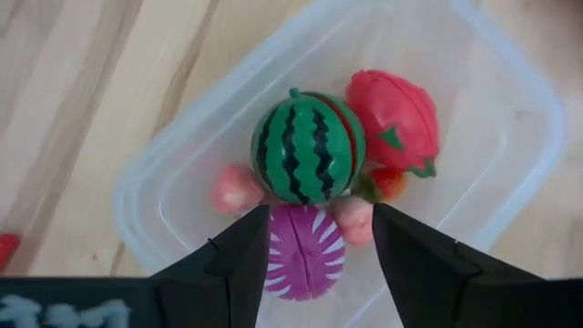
Question: To the gripper's fingertips, which is closer: the green striped watermelon ball located at [308, 157] or the green leaf?
Answer: green striped watermelon ball

Question: As seen in the picture, which way should the gripper move horizontally to make room between itself and the tiny red strawberry located at [388, 182]?
Answer: left

Question: For the tiny red strawberry located at [388, 182] to reach the purple striped ball located at [305, 248], which vertical direction in the image does it need to move?
Answer: down

